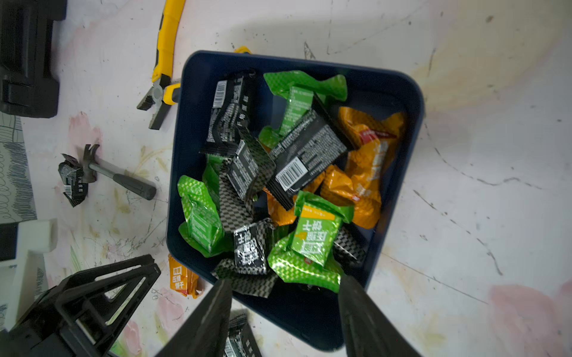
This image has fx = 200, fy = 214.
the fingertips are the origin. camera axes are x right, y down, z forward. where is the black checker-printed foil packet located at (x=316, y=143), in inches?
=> (1.0, -2.9, 2.5)
